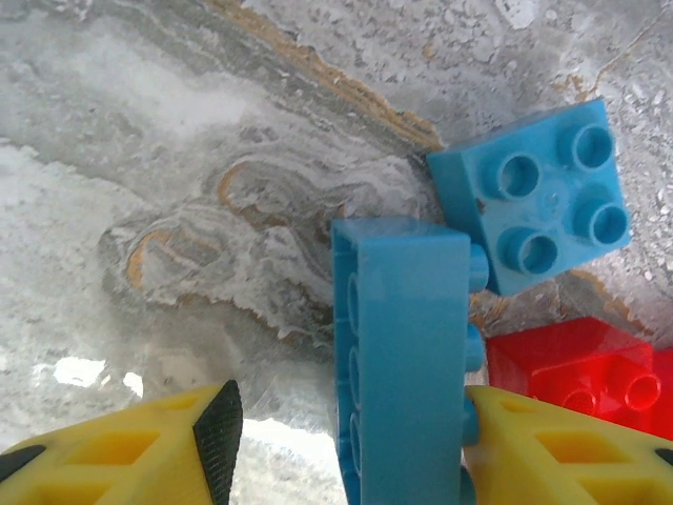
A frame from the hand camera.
State the lateral offset of the light blue lego at (x=407, y=273) with respect to the gripper tips. -> Right 0.010 meters
distance left right from fingers to the red lego at (x=583, y=365)? -> Right 0.053 meters
